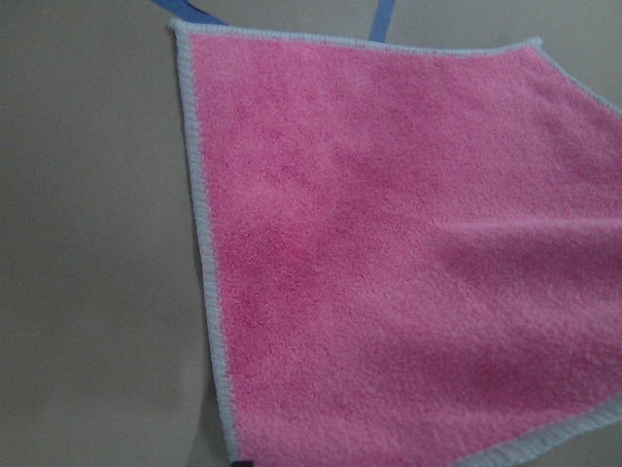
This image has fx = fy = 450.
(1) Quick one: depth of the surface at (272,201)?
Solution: I'd estimate 21.6 cm.
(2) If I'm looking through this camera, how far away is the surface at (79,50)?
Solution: Roughly 19.2 cm from the viewpoint.
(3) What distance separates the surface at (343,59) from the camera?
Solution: Around 25.0 cm.
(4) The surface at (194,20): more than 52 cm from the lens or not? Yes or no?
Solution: no
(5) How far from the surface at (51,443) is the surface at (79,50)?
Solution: roughly 15.9 cm
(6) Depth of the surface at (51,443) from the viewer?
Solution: About 17.0 cm from the camera.
